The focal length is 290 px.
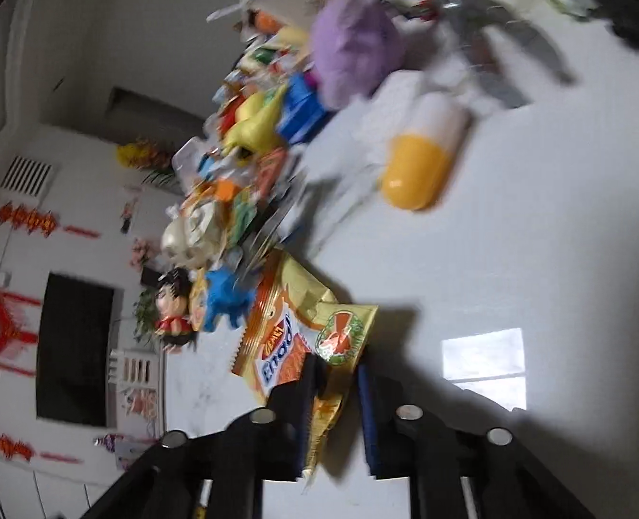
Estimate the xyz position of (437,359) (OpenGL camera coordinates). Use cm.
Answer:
(4.6, -3.9, -10.4)

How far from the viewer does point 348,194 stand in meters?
0.173

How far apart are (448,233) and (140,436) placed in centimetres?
257.5

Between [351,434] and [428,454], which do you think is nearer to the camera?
[428,454]

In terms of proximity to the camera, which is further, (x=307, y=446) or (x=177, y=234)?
(x=177, y=234)

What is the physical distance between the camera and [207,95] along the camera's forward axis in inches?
131.44

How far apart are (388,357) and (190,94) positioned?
13.951 feet

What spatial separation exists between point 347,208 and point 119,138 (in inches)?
154.28

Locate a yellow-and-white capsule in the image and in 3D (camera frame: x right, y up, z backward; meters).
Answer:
(422,158), at (0.043, 0.043, -0.113)

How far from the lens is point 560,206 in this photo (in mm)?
79

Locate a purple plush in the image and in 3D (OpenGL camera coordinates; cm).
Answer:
[356, 54], at (1.8, 11.2, -12.9)

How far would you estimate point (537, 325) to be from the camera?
0.077m

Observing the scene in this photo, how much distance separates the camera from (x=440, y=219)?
0.120 meters

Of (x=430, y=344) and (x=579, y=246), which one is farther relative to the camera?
(x=430, y=344)

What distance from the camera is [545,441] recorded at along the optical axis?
0.060 m

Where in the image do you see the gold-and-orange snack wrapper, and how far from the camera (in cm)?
[287, 330], 15.9 cm

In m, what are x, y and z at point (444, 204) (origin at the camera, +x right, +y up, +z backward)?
(0.055, 0.026, -0.120)

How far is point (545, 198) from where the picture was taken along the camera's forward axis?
8.4 centimetres

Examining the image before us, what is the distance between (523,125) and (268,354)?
182 mm

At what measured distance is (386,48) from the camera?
0.131m
